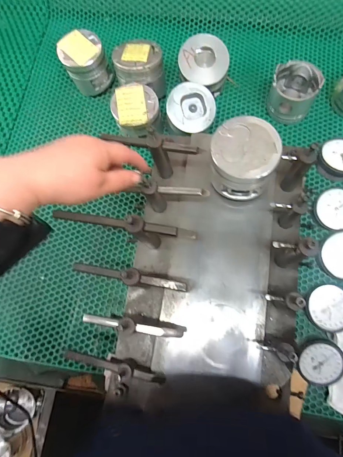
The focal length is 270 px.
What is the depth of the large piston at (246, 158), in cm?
38.0
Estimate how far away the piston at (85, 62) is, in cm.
58.2
